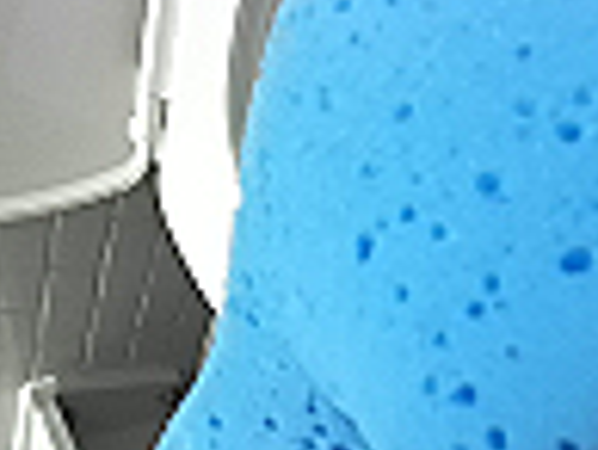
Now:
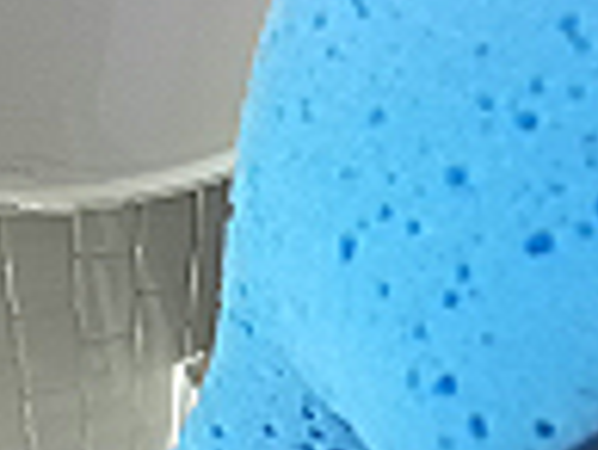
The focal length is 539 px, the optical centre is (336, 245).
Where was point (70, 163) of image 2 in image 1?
out of view
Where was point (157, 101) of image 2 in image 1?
out of view
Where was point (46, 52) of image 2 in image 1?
out of view
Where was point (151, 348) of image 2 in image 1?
out of view
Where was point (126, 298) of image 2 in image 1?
out of view
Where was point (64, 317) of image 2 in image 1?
out of view
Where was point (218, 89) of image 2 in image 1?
[57, 134]
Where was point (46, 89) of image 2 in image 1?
out of view
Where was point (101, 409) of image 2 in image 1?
out of view
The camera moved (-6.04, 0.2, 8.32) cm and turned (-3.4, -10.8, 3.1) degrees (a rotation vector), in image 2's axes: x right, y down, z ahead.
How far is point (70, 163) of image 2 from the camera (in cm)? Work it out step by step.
Match in image 1: out of view, so can't triangulate
Depth ≈ 34.6 cm
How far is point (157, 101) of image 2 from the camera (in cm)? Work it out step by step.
Match in image 1: out of view, so can't triangulate
Depth ≈ 35.1 cm
